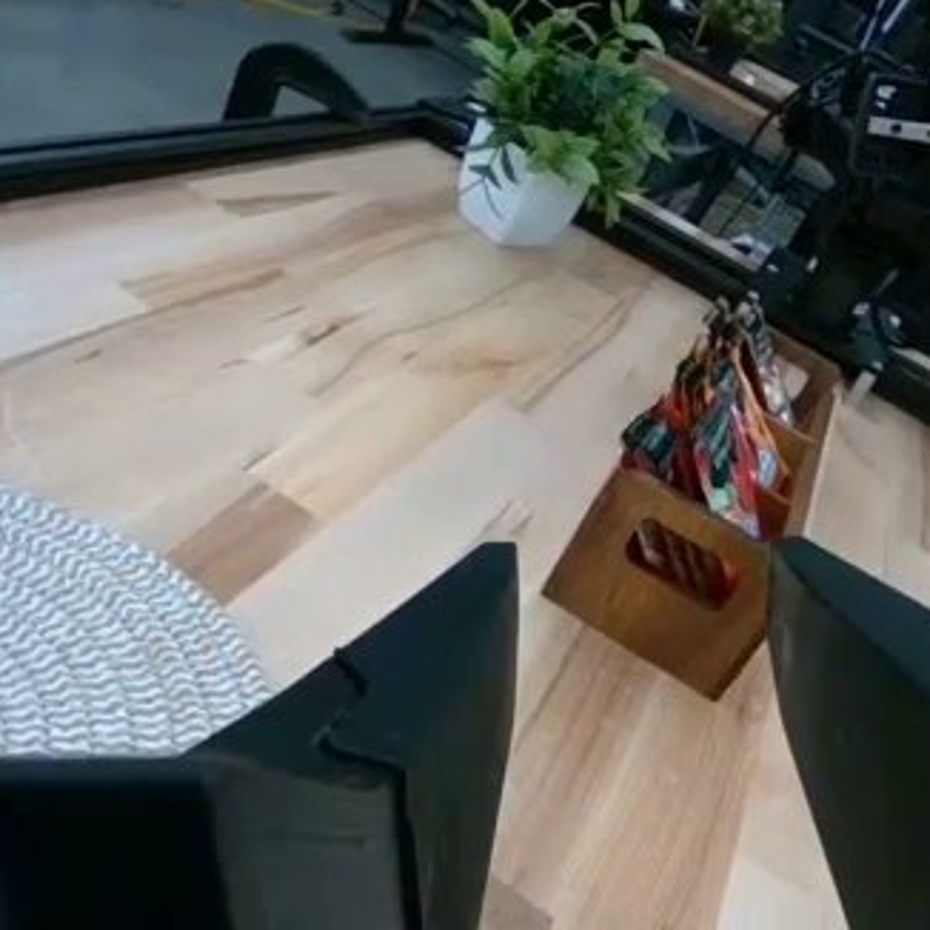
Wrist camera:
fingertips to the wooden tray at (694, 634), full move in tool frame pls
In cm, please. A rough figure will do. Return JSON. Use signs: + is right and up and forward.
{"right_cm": 4, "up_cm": -13, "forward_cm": 20}
